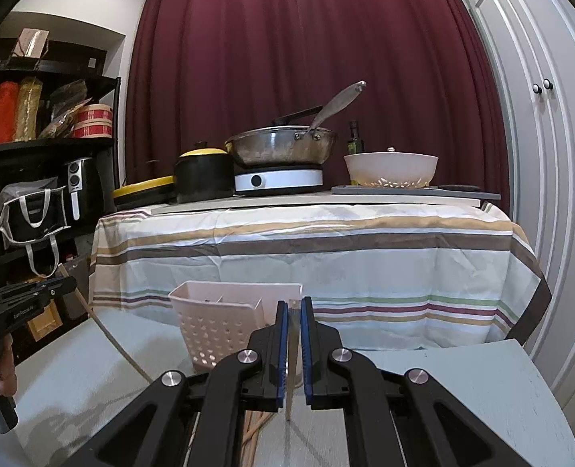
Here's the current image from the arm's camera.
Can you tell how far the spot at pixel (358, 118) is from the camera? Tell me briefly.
In this image, the depth of the spot at pixel (358, 118) is roughly 85.3 cm.
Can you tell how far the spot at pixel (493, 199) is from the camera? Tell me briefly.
In this image, the depth of the spot at pixel (493, 199) is roughly 41.2 cm.
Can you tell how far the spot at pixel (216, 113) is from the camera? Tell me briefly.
In this image, the depth of the spot at pixel (216, 113) is roughly 101.7 cm.
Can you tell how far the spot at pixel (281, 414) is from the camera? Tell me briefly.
In this image, the depth of the spot at pixel (281, 414) is roughly 25.3 cm.
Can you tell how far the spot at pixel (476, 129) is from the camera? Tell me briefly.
In this image, the depth of the spot at pixel (476, 129) is roughly 59.4 cm.
